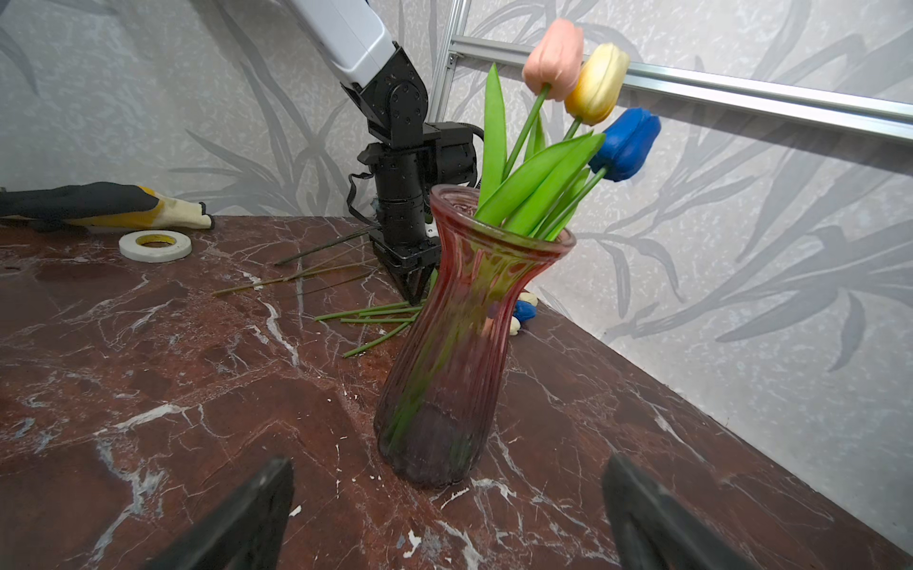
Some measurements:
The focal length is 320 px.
**If the tape roll had to be moved to sit on the centre marker, should it go left or right? Return JSON.**
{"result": "right"}

**Suppose a robot drags the tape roll a little to the right. Relative to the image, is that toward the centre or away from the centre? Return JSON.**
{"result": "toward the centre"}

